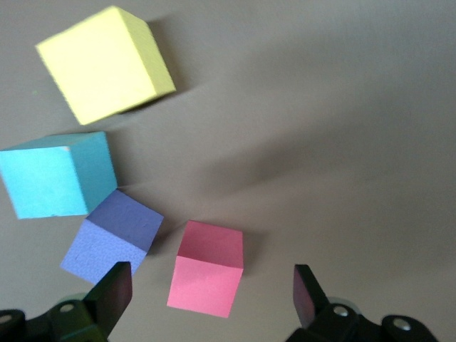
To carry something from the pink block near (x=209, y=263) over to the purple block near (x=119, y=231), which direction in the camera image does the arm travel, right or left?
Left
In the horizontal range covered by the pink block near (x=209, y=263) and the light blue block near (x=95, y=249), is the light blue block near (x=95, y=249) at the left or right end?
Left
If this image is rotated 90 degrees counterclockwise, would the purple block near (x=119, y=231) end up above or below the gripper?
Below
